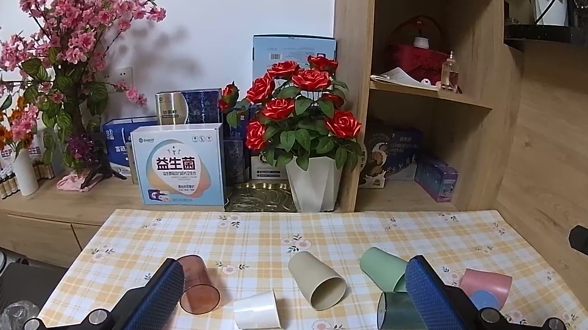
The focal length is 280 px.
How much jaw opening does the tan cup near (x=318, y=275) require? Give it in m.
Somewhere near 0.06m.
Identify whichever of the rose pot near (x=313, y=188) and the tan cup near (x=318, y=275) lies farther from the camera.
Farther: the rose pot
I need the actual distance from the rose pot near (x=313, y=188) to the tan cup near (x=318, y=275), not the on-screen one. Give it in m.
It comes to 0.32m.
